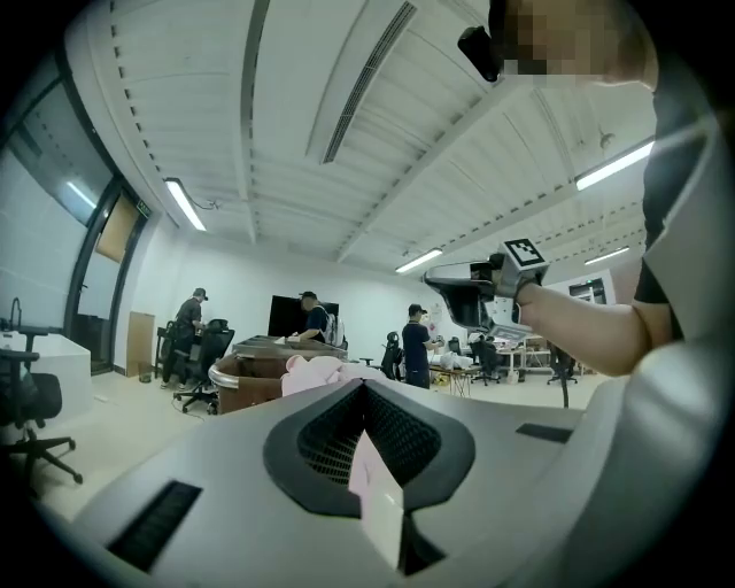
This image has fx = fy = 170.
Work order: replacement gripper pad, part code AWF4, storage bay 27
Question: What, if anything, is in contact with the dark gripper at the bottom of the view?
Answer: A thin, pale pink and white flat piece

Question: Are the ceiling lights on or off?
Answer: On

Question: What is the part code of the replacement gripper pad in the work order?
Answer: AWF4

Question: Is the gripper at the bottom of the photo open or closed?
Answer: Closed at the tips

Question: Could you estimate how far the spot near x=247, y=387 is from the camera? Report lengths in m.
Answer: ~0.28 metres

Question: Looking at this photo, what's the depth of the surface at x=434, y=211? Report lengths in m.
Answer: ~2.41 metres

